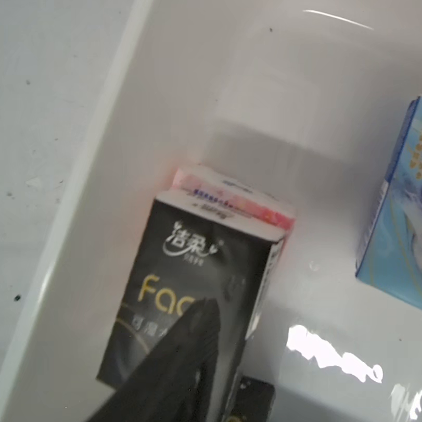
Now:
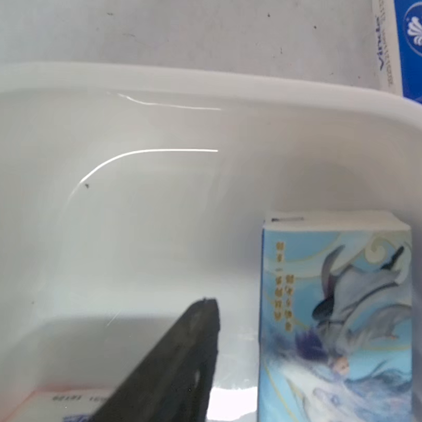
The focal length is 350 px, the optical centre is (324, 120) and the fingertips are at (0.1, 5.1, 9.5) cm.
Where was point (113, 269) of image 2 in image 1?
[277, 99]
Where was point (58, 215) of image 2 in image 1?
[246, 42]
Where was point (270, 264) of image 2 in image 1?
[418, 123]
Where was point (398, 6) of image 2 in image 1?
out of view
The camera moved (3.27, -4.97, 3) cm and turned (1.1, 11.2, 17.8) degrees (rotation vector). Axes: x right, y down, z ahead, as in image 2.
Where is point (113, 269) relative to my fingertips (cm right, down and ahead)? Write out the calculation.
In image 1: (277, 99)
Lens distortion: small
With the camera's turn undone = (277, 99) rotated by (-1.1, -11.2, -17.8) degrees = (202, 132)
Disparity in y = 132 - 269 = -137 px
Pixels from centre = 132 - 120 = 12 px
Depth = (focal length * move down - pixels from centre * move ahead) / disparity = (350 * (-4.97) - 12 * 3) / (-137) = (-1739.5 - 36) / (-137) = -1775.5 / (-137) = 13.0 cm
Right of the camera ≈ -7.8 cm
Down from the camera ≈ 5.2 cm
Offset = (right, down, depth) - fingertips = (-7.8, 5.2, 13.0) - (0.1, 5.1, 9.5) = (-7.9, 0.1, 3.5) cm
Would the fingertips close on that exact spot? no
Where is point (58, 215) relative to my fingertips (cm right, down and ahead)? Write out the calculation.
In image 1: (246, 42)
Lens distortion: small, but non-square pixels can throw off triangulation
Estimated depth ≈ 13.1 cm
Right of the camera ≈ -10.0 cm
Down from the camera ≈ 3.3 cm
Offset = (right, down, depth) - fingertips = (-10.0, 3.3, 13.1) - (0.1, 5.1, 9.5) = (-10.1, -1.8, 3.6) cm
Would the fingertips close on that exact spot? no
